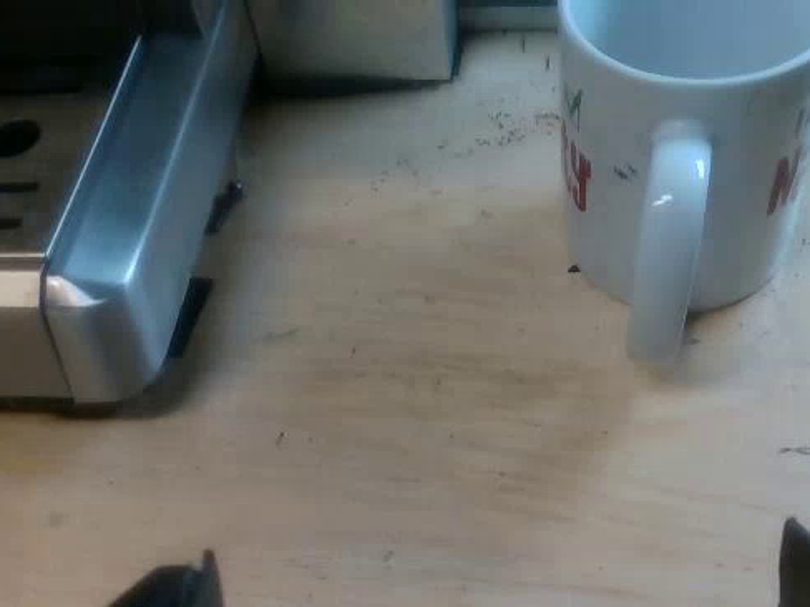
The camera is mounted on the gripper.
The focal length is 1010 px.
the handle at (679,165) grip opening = 1.6 centimetres
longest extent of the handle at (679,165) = 6.6 centimetres
